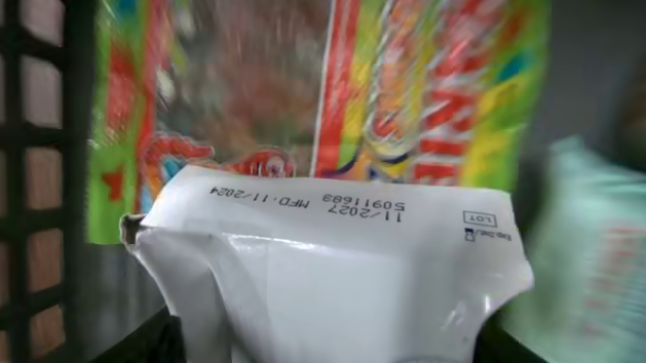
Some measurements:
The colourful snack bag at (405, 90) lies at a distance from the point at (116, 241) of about 13.8 centimeters.
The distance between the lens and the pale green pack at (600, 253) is 13.4 centimeters.
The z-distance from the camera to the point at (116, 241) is 14.7 centimeters.
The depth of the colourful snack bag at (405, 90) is 11.9 centimeters.
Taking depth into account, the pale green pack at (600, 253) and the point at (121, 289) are 20.9 centimeters apart.
